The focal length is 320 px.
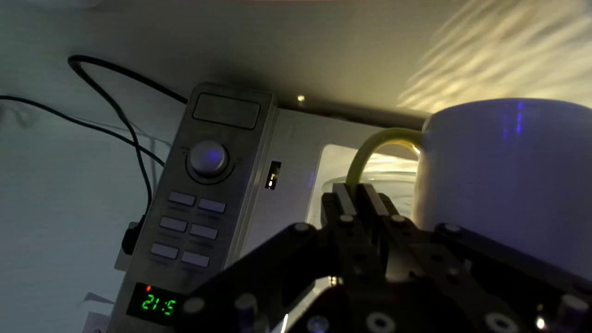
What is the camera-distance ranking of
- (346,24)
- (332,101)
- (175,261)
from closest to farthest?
(346,24)
(175,261)
(332,101)

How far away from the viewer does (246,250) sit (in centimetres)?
27.8

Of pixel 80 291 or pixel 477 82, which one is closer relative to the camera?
pixel 477 82

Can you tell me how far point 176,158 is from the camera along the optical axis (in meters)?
0.280

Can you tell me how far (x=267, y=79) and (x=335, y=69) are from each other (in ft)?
0.233

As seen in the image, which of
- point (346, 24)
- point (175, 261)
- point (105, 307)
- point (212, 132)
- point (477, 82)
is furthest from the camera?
point (105, 307)

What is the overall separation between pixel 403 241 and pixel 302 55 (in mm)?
181

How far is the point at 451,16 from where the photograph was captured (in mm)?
182

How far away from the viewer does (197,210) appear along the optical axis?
265 millimetres

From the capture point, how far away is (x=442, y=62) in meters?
0.221

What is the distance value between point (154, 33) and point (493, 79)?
26.8 cm

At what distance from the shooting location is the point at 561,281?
9.3cm

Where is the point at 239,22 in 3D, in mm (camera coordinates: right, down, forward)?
(-38, -105, 231)

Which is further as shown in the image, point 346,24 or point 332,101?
point 332,101

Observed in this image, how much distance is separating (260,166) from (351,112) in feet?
0.359

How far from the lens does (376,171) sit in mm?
331

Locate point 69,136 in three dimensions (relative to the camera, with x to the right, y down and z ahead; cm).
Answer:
(-44.8, -6.0, 64.0)

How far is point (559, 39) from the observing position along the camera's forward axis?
179 millimetres

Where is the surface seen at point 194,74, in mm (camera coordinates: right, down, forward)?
(-99, -94, 324)

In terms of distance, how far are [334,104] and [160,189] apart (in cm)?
18.1

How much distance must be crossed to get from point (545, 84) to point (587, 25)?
5.5 cm

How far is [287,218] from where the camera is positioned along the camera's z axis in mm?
286

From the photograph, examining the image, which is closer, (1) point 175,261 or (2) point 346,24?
(2) point 346,24
